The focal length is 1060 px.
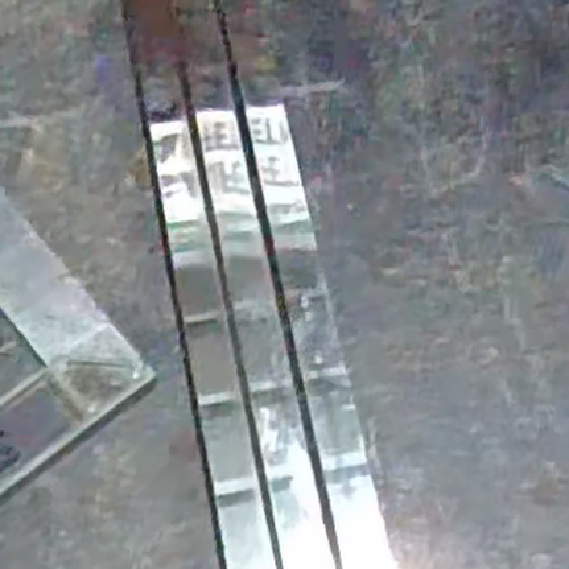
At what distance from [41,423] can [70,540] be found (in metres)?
0.066

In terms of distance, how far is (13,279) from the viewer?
61.6 centimetres

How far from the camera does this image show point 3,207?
2.105ft

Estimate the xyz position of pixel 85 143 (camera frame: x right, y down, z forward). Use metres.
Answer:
(-0.125, -0.088, 0.661)

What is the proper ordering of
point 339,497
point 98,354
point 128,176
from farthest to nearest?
point 128,176 > point 98,354 > point 339,497

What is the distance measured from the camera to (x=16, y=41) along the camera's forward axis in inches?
27.25

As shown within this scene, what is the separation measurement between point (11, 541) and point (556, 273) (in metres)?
0.339

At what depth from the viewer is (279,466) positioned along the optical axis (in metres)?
0.534

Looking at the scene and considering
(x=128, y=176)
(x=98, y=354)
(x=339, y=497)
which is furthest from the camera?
(x=128, y=176)

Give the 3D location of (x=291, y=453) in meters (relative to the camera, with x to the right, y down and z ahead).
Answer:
(0.003, 0.086, 0.536)

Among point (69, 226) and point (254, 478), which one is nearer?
point (254, 478)

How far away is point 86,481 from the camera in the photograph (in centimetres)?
55.9

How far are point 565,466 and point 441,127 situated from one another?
22.1 centimetres

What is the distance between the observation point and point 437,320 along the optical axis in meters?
0.603

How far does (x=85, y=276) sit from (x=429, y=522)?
240 millimetres

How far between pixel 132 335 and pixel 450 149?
8.85 inches

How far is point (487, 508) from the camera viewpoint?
556mm

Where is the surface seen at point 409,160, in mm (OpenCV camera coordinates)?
(76, -75, 647)

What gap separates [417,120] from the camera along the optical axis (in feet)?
2.162

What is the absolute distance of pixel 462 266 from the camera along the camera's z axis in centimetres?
61.7

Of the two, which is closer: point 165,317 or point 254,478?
point 254,478

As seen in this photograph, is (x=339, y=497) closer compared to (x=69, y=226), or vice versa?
(x=339, y=497)

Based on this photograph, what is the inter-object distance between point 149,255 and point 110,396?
0.090m
